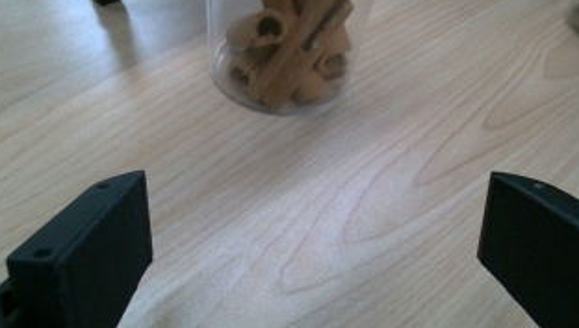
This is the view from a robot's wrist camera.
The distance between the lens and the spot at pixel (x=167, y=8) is 23.6 cm.
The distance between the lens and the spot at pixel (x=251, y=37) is 16.5 cm.
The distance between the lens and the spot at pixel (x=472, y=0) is 28.1 cm.
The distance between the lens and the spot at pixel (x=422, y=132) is 19.7 cm.
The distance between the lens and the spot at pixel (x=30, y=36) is 20.7 cm.
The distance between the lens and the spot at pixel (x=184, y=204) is 15.4 cm.
